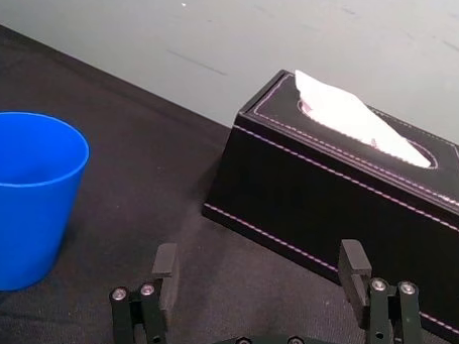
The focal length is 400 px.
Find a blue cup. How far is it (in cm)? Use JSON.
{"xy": [15, 164], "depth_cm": 22.9}
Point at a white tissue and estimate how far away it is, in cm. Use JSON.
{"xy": [336, 109], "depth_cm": 30.3}
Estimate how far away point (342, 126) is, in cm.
29.9
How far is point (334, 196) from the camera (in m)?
0.267
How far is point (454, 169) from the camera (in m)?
0.299
